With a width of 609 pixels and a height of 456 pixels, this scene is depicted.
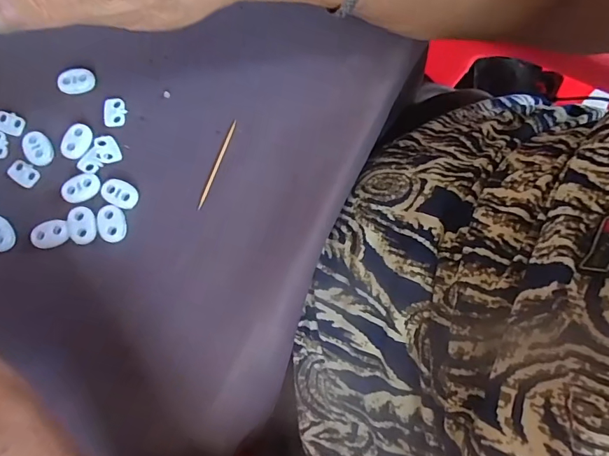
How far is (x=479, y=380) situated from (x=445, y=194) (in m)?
0.10

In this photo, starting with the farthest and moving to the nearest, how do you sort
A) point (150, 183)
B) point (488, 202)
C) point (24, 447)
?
point (150, 183) > point (488, 202) > point (24, 447)

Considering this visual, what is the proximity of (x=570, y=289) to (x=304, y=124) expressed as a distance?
0.18m

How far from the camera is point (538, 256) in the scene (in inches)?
7.05

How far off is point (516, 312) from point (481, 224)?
51mm

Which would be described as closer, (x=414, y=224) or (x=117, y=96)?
(x=414, y=224)

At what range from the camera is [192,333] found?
0.766ft

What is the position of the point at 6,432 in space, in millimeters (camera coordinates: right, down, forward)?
(-107, 74, 154)

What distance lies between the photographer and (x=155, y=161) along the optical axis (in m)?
0.26

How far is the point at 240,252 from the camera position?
0.25 metres

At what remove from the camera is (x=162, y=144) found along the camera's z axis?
268 millimetres

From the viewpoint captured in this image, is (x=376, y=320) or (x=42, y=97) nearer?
(x=376, y=320)

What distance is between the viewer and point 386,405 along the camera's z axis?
0.757 ft

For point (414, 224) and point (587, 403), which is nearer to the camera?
point (587, 403)

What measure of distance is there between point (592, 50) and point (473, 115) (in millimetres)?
83

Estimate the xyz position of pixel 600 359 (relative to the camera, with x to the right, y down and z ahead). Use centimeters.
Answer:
(9.6, 4.3, 13.8)

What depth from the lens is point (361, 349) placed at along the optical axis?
237mm

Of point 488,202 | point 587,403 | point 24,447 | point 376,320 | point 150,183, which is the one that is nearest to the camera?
point 587,403

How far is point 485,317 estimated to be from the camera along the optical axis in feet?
0.62

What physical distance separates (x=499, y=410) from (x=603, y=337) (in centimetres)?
4.5

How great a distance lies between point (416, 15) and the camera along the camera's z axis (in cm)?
25.9

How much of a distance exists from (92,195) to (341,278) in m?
0.16

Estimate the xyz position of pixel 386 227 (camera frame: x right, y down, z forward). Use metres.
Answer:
(0.048, 0.000, 0.249)
